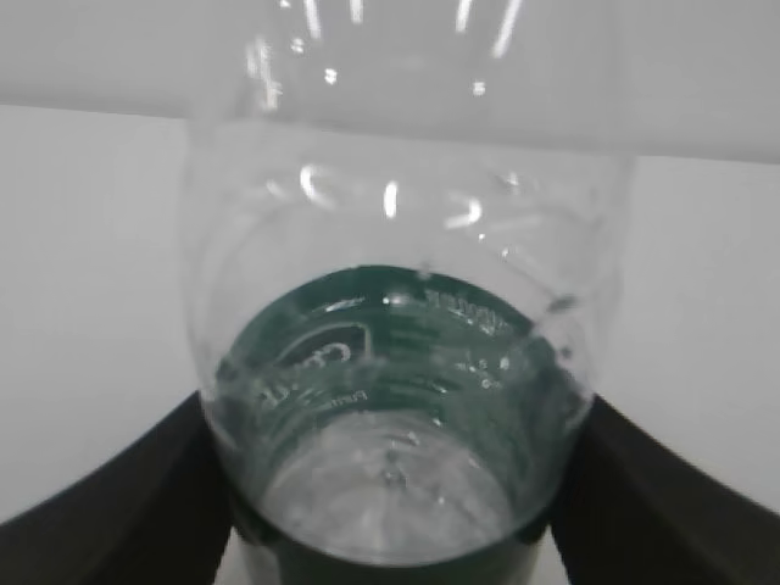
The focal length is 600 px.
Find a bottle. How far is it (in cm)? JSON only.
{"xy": [405, 201], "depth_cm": 32.5}
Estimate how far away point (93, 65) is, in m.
0.364
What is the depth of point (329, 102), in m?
0.372
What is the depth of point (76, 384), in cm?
19.7
